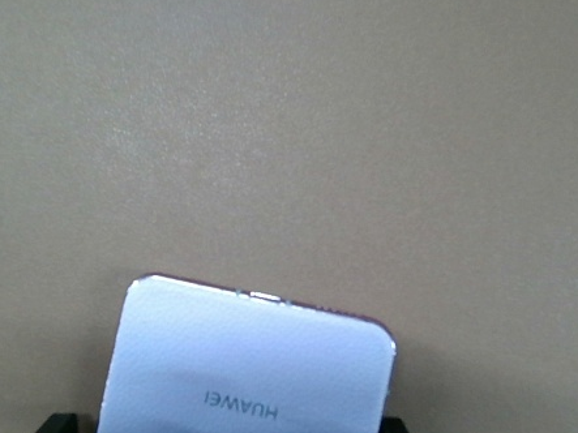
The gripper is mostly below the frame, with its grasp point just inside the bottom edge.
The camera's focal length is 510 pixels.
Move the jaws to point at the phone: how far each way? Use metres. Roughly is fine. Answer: 0.00 m to the right, 0.02 m up
